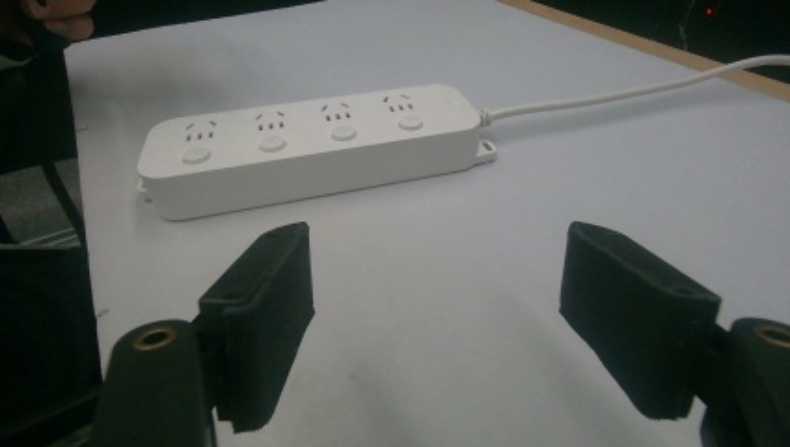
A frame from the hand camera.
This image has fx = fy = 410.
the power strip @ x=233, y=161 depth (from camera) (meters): 0.23
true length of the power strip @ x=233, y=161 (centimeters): 20
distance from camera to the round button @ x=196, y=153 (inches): 9
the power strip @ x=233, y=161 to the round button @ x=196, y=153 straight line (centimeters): 2
